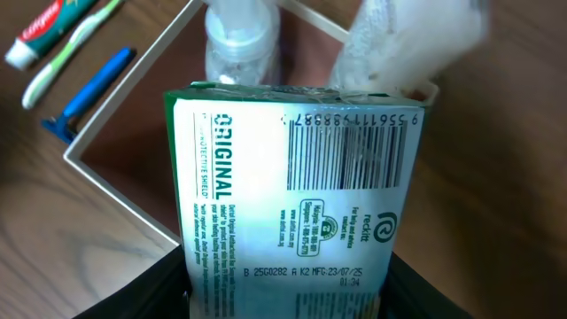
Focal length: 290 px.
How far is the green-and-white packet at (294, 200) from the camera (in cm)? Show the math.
Actual span ≈ 5.0 cm
Edges: (177, 200), (404, 200)
Span in pixels = 404 − 177 = 227 px
Depth = focal length × actual span / span in pixels = 290 × 5.0 / 227 = 6.4 cm
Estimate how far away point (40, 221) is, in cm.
27.5
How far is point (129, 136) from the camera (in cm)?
24.3
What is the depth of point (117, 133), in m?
0.226
